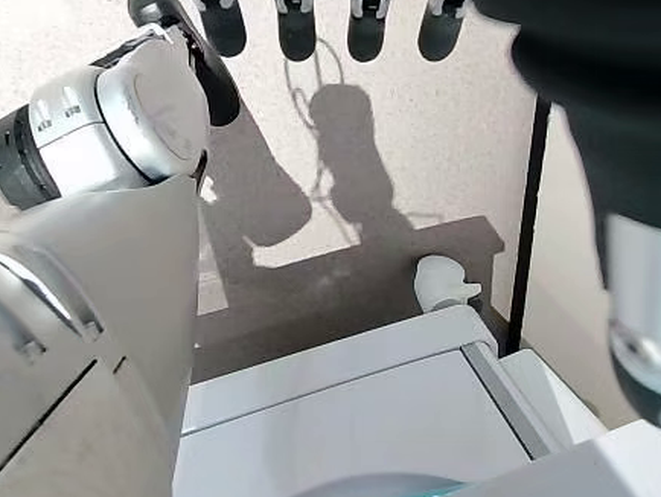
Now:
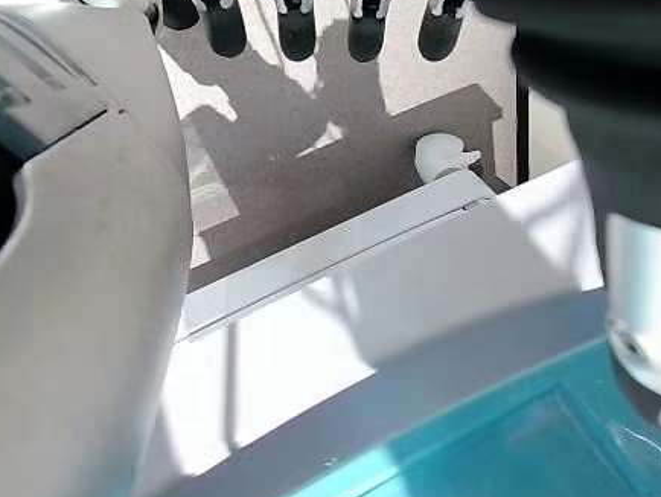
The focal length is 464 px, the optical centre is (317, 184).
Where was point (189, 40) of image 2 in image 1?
[214, 137]
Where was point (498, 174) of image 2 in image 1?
[494, 305]
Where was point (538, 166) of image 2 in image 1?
[535, 304]
